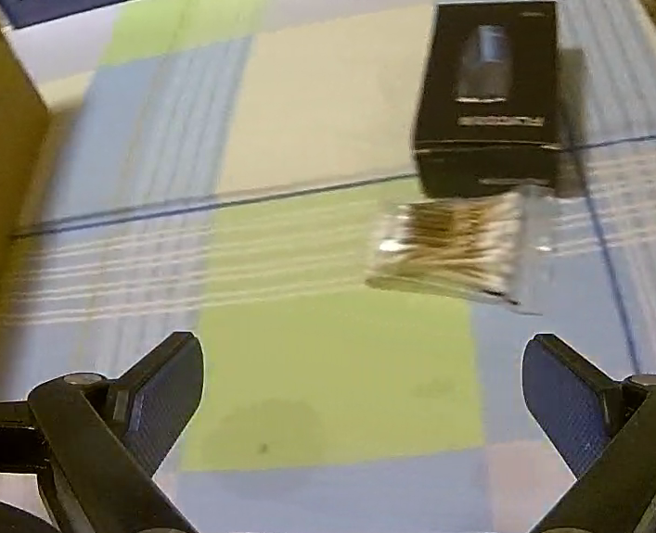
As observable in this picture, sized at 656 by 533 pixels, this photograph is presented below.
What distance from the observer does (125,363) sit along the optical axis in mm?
385

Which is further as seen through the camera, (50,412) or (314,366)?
(314,366)

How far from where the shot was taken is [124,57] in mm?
563

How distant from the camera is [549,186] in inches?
14.43

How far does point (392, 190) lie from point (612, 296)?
0.145m

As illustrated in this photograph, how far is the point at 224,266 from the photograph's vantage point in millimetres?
408

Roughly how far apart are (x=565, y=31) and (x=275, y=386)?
31.2 cm

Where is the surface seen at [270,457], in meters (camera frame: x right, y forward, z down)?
(-0.028, 0.330, 0.094)

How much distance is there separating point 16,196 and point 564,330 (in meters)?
0.385

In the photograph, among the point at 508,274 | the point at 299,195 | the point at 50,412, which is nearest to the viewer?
the point at 50,412

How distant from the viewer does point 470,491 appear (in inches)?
11.64

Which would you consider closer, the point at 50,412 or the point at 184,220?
the point at 50,412

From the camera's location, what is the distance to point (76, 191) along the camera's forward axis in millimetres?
479

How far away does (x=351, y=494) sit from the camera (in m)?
0.310

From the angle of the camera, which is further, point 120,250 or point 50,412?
point 120,250

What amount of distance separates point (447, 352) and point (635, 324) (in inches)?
3.72

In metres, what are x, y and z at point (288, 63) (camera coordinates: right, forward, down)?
(-0.031, 0.503, -0.151)

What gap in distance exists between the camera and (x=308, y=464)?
0.324m

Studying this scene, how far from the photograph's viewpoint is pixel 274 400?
1.143ft

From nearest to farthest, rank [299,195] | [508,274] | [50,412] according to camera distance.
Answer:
1. [50,412]
2. [508,274]
3. [299,195]

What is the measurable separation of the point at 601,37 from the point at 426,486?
0.325 metres

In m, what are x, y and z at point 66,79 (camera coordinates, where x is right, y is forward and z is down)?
(-0.233, 0.567, -0.160)

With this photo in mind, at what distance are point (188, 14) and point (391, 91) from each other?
0.228 m
